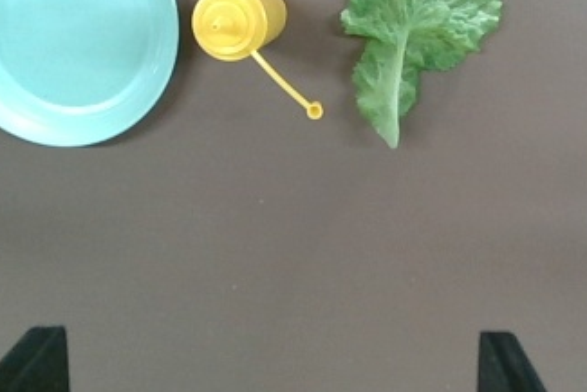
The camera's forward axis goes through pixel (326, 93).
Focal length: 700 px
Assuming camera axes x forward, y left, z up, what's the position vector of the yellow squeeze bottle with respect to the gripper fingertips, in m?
(0.265, 0.042, 0.105)
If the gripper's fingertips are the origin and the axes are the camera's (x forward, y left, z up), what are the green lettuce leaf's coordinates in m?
(0.387, -0.088, 0.127)
